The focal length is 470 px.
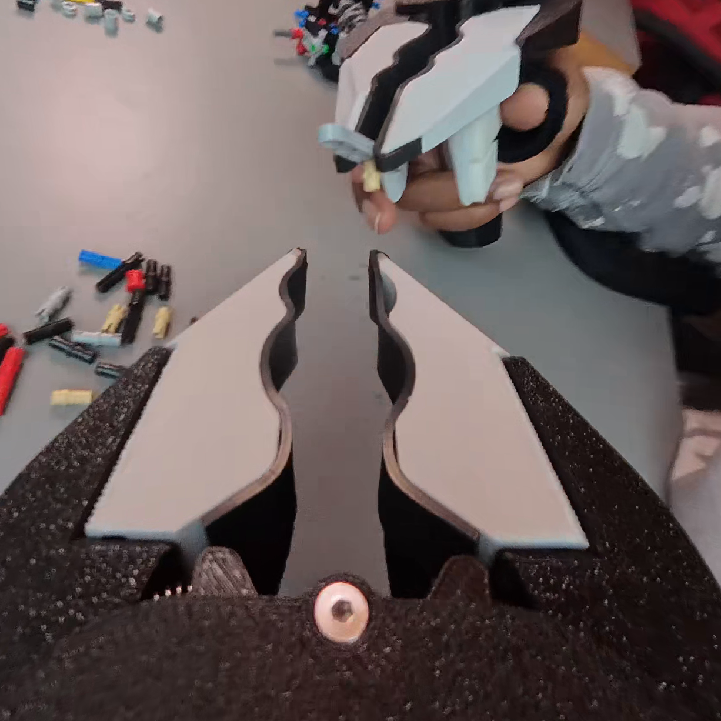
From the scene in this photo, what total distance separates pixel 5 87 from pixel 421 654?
11.22 inches

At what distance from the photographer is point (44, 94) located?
215mm

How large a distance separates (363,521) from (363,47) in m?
0.19

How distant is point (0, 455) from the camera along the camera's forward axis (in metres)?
0.15

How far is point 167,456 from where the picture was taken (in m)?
0.07

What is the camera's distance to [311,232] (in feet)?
0.83

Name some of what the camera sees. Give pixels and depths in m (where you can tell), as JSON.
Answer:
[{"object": "partly built model", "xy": [336, 19]}, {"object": "grey table", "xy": [140, 141], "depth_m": 0.228}, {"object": "tan pin", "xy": [370, 179], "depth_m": 0.139}, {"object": "beam", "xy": [344, 141], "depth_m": 0.123}]

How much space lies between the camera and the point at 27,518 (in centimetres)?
6.6

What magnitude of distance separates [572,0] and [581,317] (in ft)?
0.67

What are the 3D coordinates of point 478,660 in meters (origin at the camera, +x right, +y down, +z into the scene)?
(0.012, 0.030, 0.053)

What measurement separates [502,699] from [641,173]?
0.33 metres

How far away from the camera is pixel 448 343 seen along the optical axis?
0.10 m

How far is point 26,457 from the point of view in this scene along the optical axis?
15.3 cm

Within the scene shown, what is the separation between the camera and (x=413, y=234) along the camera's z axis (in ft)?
0.95

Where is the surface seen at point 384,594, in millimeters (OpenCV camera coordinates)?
(8, 84, 188)
